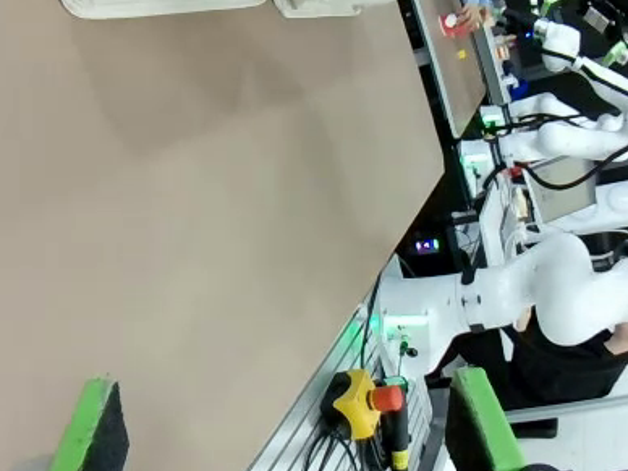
Query: Give me the range from the camera to point <432, 405>. Reply in plain English.
Result: 1.332m, roughly.
Query: Is the gap between the camera and point <175, 125> smaller than 0.7m?
Result: yes
Query: Which is closer to the camera if you compare point <143, 421> and point <492, 198>? Reply in plain English.
Result: Point <143, 421> is closer to the camera.
Query: Which one's further back, point <177, 52> or point <347, 112>? Reply in plain English.
Result: Looks like point <347, 112>.
Query: How far away does point <457, 107> sit from the point where this was shot? Reply in plain English.
Result: 2.059m, roughly.
Query: Calculate the distance from point <457, 107> to point <175, 125>. Reply in plain English.
Result: Close to 1.816m.
